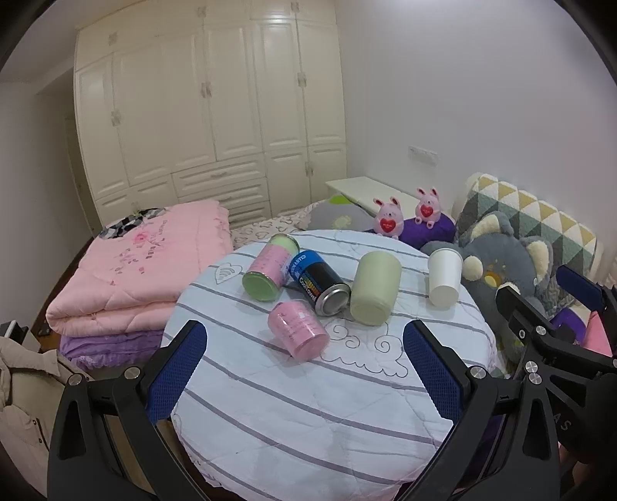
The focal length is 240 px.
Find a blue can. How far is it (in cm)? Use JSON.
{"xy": [326, 291], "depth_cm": 34.0}
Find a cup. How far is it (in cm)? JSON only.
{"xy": [444, 261], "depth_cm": 35.8}
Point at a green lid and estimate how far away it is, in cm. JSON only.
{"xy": [260, 288], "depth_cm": 39.0}
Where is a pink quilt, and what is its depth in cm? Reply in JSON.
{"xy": [127, 284], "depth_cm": 70.7}
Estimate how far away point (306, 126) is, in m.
1.85
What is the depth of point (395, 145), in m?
1.47
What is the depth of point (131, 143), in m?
1.38
